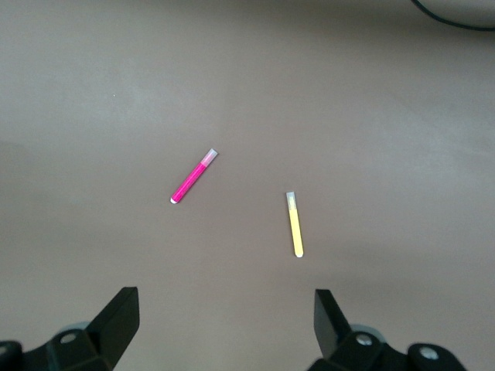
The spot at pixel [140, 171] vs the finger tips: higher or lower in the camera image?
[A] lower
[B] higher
B
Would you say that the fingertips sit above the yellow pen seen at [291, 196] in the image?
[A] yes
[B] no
B
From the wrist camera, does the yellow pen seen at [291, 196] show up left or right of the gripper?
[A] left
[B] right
B
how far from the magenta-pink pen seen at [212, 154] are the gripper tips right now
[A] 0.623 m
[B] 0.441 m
B
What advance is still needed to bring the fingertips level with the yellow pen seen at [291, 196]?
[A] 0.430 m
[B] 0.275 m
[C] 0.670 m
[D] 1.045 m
A
